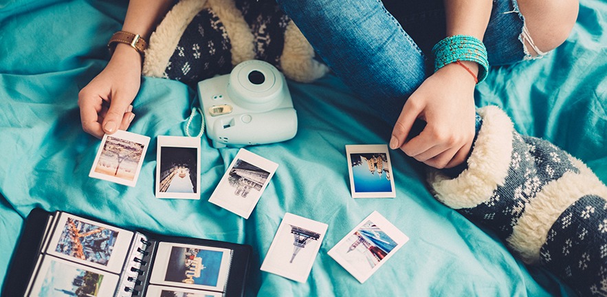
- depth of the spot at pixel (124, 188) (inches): 27.7
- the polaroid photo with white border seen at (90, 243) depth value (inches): 26.3
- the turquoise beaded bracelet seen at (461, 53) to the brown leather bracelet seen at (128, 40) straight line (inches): 16.5
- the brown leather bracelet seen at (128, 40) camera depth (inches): 30.6
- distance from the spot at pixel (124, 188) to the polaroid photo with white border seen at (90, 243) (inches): 2.9
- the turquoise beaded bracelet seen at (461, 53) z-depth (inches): 27.7
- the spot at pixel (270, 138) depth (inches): 30.5
